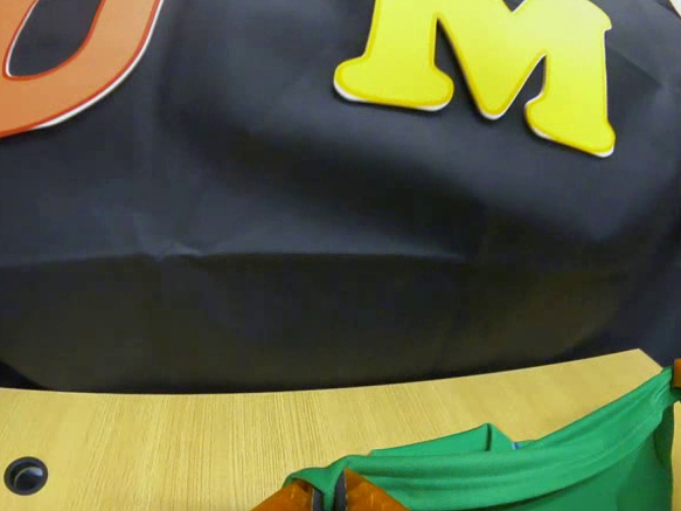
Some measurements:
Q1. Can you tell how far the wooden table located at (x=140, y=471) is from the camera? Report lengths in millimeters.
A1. 249

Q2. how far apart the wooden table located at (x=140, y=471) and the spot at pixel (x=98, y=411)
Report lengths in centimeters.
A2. 10.7

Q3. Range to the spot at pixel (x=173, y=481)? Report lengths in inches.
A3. 9.7

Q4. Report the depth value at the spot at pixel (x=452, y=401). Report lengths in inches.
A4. 15.6

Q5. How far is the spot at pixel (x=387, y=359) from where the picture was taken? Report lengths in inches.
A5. 16.3

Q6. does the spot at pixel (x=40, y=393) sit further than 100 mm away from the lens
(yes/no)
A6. Yes

